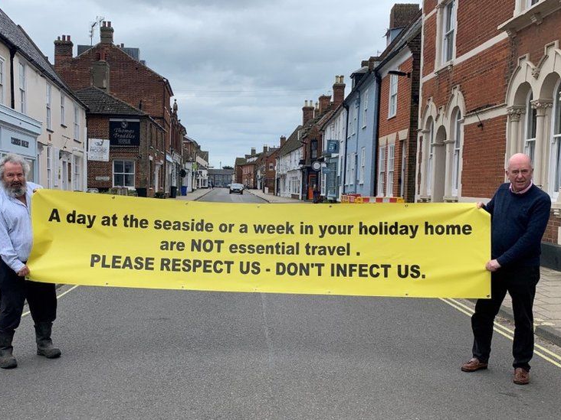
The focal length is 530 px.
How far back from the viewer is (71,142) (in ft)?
86.2

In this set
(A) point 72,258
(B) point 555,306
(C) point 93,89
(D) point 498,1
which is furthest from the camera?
(C) point 93,89

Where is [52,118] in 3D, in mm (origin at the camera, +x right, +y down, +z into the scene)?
(-9878, -3953, 22440)

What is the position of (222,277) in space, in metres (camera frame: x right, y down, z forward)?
(-0.62, 0.72, 5.59)

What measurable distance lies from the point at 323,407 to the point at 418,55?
1944 cm

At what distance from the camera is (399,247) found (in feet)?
18.5

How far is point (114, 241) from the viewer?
5.60 meters

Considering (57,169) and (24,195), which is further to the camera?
(57,169)

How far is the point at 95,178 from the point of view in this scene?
35340mm

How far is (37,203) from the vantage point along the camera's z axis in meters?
5.28

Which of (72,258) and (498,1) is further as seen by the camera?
(498,1)

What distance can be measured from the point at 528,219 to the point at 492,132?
9.99 m

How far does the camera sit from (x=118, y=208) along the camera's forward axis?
18.6ft

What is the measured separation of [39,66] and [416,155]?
14.9 m

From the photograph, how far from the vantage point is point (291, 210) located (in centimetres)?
586

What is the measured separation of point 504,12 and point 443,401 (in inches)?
469

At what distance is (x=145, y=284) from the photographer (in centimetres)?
555

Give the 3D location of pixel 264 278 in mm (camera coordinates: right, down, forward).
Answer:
(-169, 733, 5612)

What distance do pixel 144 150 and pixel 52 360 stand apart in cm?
3322

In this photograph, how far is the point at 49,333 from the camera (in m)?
5.15

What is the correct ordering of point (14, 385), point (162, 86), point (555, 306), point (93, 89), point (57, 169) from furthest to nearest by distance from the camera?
point (162, 86) → point (93, 89) → point (57, 169) → point (555, 306) → point (14, 385)

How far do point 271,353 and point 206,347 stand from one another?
0.70m

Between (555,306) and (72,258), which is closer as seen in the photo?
(72,258)
